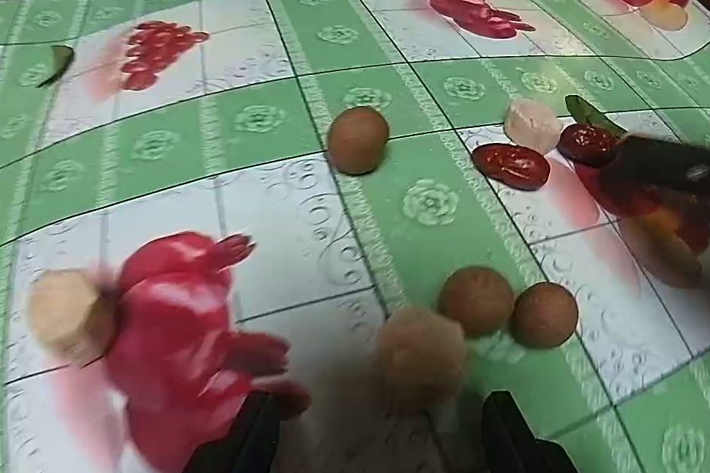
<question>If a vertical line is drawn on the image halfway between the small brown fruit at pixel <357, 133> and the round brown fruit at pixel <479, 298>, is the round brown fruit at pixel <479, 298> to its right or left?
[A] right
[B] left</question>
<answer>[A]</answer>
<question>Measuring horizontal pixel position from the image's left edge, is the small brown fruit at pixel <357, 133> farther from that edge than the round brown fruit at pixel <479, 298>?
[A] yes
[B] no</question>
<answer>[B]</answer>
